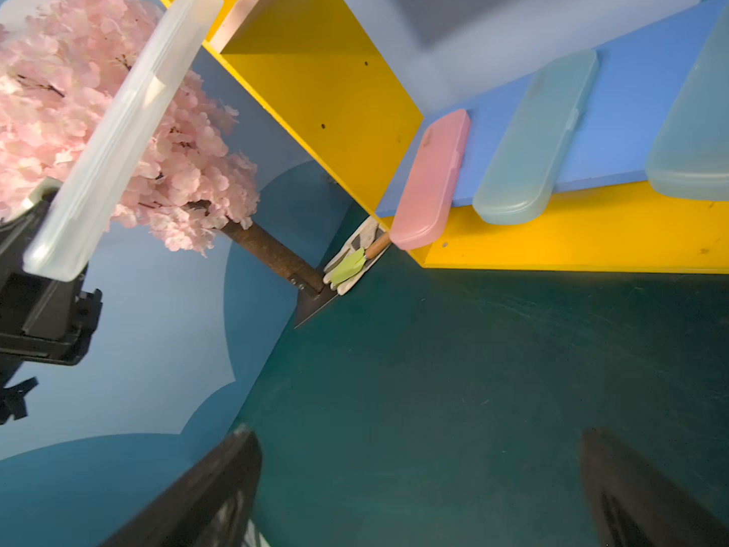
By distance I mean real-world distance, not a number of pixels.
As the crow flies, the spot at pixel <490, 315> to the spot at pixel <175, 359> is 25.1 in.
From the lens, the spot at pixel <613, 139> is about 10.9 in away.
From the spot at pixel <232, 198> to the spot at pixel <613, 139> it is 21.2 in.
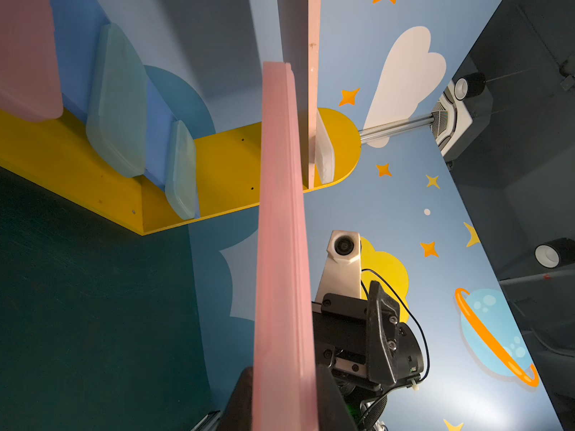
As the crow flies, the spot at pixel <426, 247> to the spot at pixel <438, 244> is 1.7 in.
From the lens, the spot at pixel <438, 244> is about 31.2 in away.
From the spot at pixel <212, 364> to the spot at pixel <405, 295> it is 25.1 in.
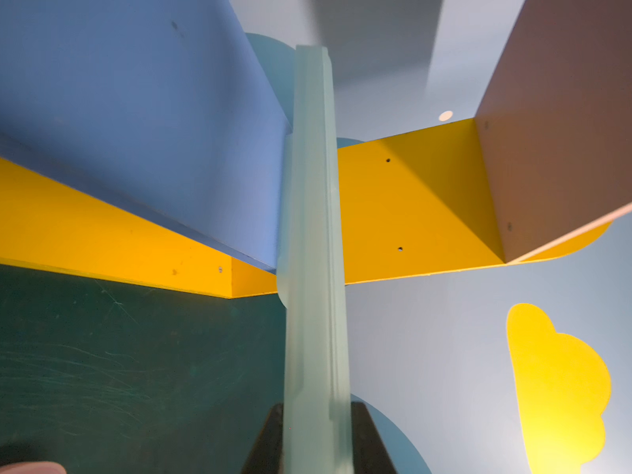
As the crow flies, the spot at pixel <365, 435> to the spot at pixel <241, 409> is 16.7 in.
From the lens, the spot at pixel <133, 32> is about 5.1 in away.
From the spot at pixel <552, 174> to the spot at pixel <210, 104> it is 11.0 in.
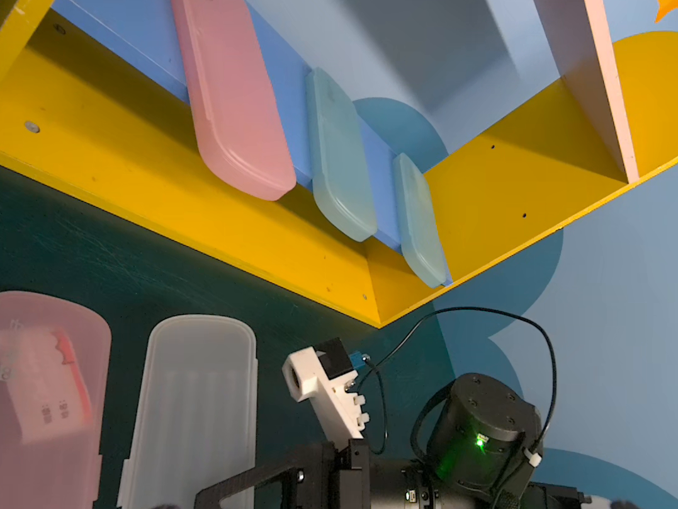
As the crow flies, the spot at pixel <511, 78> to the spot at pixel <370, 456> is 25.3 in.
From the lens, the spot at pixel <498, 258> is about 22.0 in away.
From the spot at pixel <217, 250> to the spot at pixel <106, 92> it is 6.7 in.
